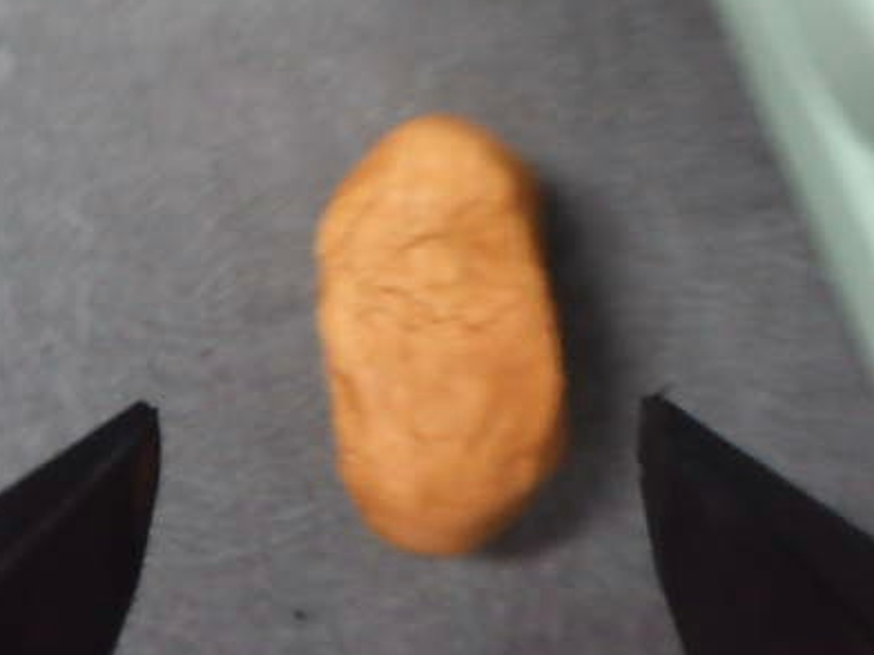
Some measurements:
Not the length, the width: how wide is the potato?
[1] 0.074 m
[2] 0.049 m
[2] 0.049 m
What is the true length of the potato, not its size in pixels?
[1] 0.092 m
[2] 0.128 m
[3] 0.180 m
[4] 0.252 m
[1] 0.092 m
